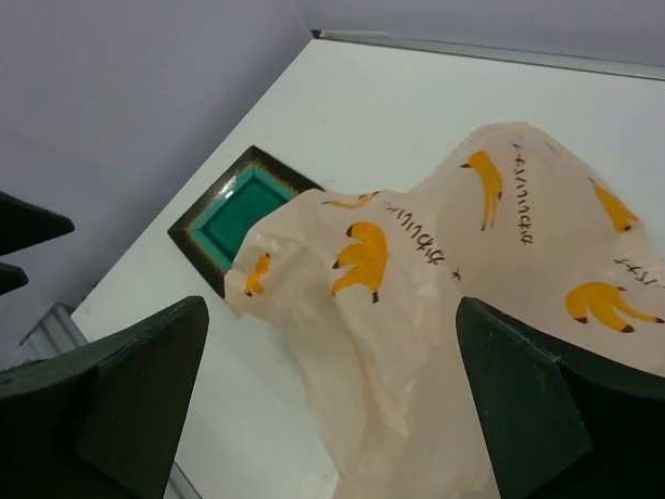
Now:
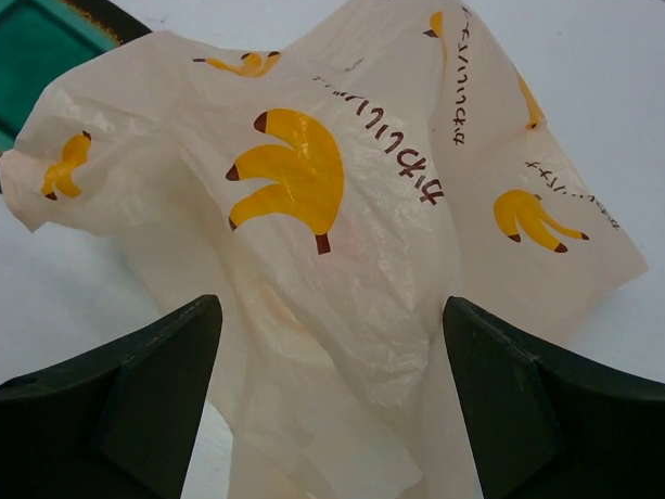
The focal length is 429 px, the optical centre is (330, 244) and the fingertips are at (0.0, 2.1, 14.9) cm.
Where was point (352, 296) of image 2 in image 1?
[386, 326]
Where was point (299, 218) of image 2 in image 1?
[365, 284]
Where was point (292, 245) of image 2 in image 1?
[360, 301]
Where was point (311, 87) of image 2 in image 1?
[379, 207]
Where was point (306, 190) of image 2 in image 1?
[370, 267]
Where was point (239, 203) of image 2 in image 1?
[337, 281]
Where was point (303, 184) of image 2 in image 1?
[368, 264]
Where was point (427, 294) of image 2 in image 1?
[428, 319]
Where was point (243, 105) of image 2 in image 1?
[342, 224]
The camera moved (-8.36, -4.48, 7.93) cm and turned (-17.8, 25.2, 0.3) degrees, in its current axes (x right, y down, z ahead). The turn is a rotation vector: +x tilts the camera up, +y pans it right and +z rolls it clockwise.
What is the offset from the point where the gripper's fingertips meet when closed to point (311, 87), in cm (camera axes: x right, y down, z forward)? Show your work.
Same point in image 1: (379, 207)
Lens distortion: small
Without the rotation = (379, 207) rotated by (17.8, -25.2, -0.3) degrees = (179, 56)
Parallax in x = 179 − 311 = -132 px
Pixels from centre = 179 − 330 = -151 px
Depth = (focal length × move right − pixels from centre × move ahead) ÷ parallax = (429 × (-8.36) − (-151) × 7.93) ÷ (-132) = (-3586.44 − (-1197.43)) ÷ (-132) = -2389.01 ÷ (-132) = 18.1 cm
Right of the camera = (x − centre x) × depth ÷ focal length = (311 − 330) × 18.1 ÷ 429 = -0.8 cm
Down from the camera = (y − centre y) × depth ÷ focal length = (87 − 244) × 18.1 ÷ 429 = -6.6 cm
From the fingertips = (right, down, depth) − fingertips = (-0.8, -6.6, 18.1) − (0.0, 2.1, 14.9) = (-0.8, -8.7, 3.2) cm
Would closing now pinch that exact spot? no
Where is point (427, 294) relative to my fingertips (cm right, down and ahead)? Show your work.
Same point in image 1: (428, 319)
Lens distortion: small
Without the rotation = (428, 319) rotated by (17.8, -25.2, -0.3) degrees = (235, 182)
Parallax in x = 235 − 427 = -192 px
Pixels from centre = 235 − 330 = -95 px
Depth = (focal length × move right − pixels from centre × move ahead) ÷ parallax = (429 × (-8.36) − (-95) × 7.93) ÷ (-192) = (-3586.44 − (-753.35)) ÷ (-192) = -2833.09 ÷ (-192) = 14.8 cm
Right of the camera = (x − centre x) × depth ÷ focal length = (427 − 330) × 14.8 ÷ 429 = 3.3 cm
Down from the camera = (y − centre y) × depth ÷ focal length = (294 − 244) × 14.8 ÷ 429 = 1.7 cm
From the fingertips = (right, down, depth) − fingertips = (3.3, 1.7, 14.8) − (0.0, 2.1, 14.9) = (3.3, -0.4, -0.1) cm
Would closing now pinch that exact spot? maybe
